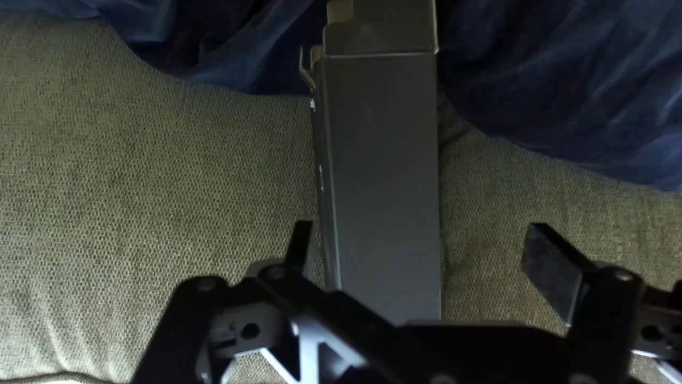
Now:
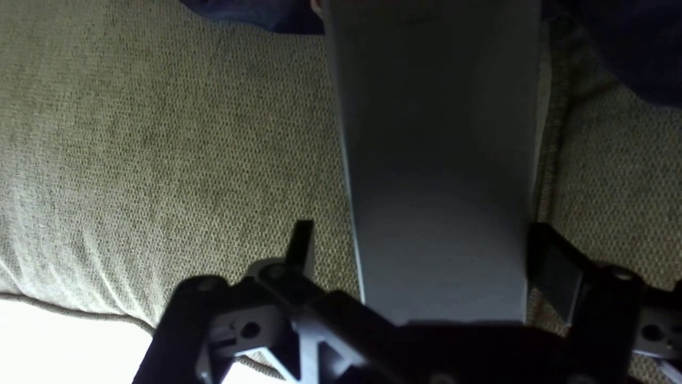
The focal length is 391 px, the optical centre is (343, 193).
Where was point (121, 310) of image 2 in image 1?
[58, 365]
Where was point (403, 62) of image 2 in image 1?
[377, 101]
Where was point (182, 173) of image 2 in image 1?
[154, 206]
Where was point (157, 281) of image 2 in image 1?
[119, 316]
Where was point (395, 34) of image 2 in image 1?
[372, 85]
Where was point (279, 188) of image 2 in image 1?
[247, 212]
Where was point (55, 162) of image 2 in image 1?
[1, 208]
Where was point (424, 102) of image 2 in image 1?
[388, 124]
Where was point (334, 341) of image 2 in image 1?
on the gripper
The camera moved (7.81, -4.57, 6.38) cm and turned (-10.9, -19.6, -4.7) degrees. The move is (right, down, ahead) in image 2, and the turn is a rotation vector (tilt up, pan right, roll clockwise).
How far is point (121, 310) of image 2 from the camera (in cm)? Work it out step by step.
In image 1: (58, 365)
Lens distortion: small
Without the rotation = (58, 365) rotated by (10.9, 19.6, 4.7) degrees = (229, 249)
Disparity in x = 229 - 121 = 108 px
Pixels from centre = 229 - 343 = -114 px
Depth = (focal length * move right - pixels from centre * move ahead) / disparity = (391 * 7.81 - (-114) * 6.38) / 108 = (3053.71 - (-727.32)) / 108 = 3781.03 / 108 = 35.0 cm
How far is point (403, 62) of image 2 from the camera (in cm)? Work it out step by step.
In image 1: (377, 101)
Lens distortion: small
Without the rotation = (377, 101) rotated by (10.9, 19.6, 4.7) degrees = (543, 13)
Disparity in x = 543 - 403 = 140 px
Pixels from centre = 543 - 343 = 200 px
Depth = (focal length * move right - pixels from centre * move ahead) / disparity = (391 * 7.81 - 200 * 6.38) / 140 = (3053.71 - 1276) / 140 = 1777.71 / 140 = 12.7 cm
